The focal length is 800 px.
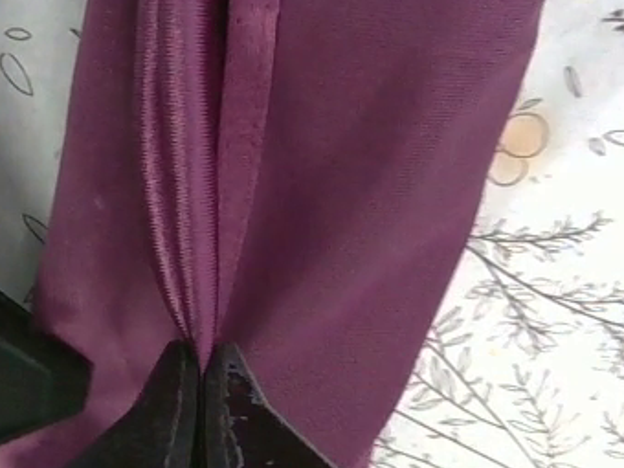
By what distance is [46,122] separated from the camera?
0.16m

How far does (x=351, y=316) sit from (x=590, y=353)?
2.54 inches

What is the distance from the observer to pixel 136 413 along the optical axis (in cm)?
10.3

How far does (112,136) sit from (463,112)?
0.07 m

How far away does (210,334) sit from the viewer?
13.4 centimetres

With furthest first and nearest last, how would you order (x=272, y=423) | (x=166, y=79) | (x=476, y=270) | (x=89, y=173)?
(x=476, y=270)
(x=89, y=173)
(x=166, y=79)
(x=272, y=423)

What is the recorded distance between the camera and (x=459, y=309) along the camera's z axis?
0.625ft

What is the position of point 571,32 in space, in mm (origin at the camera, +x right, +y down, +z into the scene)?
(51, -40, 167)

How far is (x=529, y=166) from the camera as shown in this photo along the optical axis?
0.18 m

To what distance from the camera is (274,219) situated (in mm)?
161

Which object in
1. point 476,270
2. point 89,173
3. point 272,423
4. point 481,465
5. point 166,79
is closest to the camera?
point 272,423

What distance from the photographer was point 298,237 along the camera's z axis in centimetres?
16.1

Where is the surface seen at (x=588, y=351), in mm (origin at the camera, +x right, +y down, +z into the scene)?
(65, 28, 199)

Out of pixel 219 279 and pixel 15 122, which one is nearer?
pixel 219 279

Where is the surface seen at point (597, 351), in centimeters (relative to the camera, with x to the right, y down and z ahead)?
(6.7, 2.8, 19.9)

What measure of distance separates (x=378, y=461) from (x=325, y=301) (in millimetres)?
63

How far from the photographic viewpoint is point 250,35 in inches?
5.77

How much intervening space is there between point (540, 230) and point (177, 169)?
0.09 meters

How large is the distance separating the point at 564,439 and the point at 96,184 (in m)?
0.13

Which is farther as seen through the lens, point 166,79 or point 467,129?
point 467,129

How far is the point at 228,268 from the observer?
13.9 cm

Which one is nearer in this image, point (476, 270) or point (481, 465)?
point (476, 270)

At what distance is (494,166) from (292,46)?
0.171 feet
